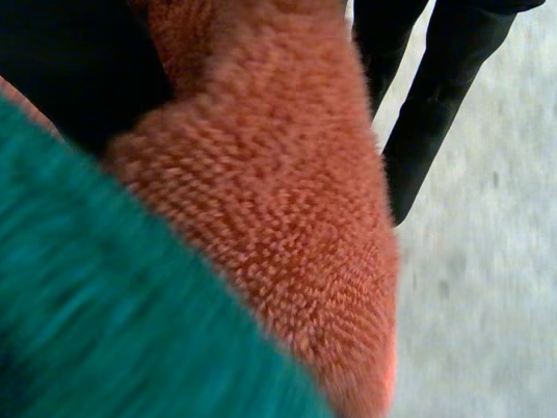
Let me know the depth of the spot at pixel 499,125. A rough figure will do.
In camera coordinates, the spot at pixel 499,125 has a depth of 504 mm.
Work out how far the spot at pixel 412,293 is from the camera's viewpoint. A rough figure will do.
The spot at pixel 412,293 has a depth from the camera of 464 mm.
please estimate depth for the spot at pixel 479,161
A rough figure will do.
By my estimate, the spot at pixel 479,161 is 495 mm from the camera.
